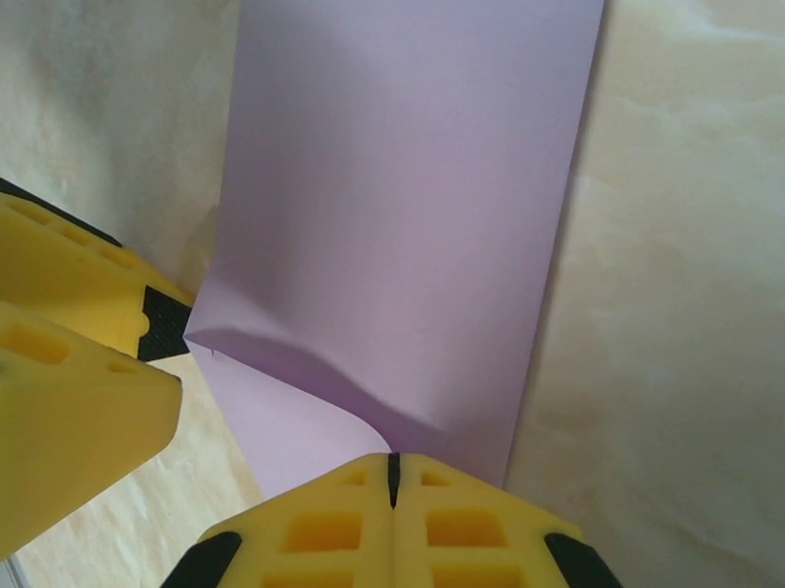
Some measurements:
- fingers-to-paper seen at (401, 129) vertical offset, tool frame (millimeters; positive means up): 60
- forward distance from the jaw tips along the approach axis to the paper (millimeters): 44
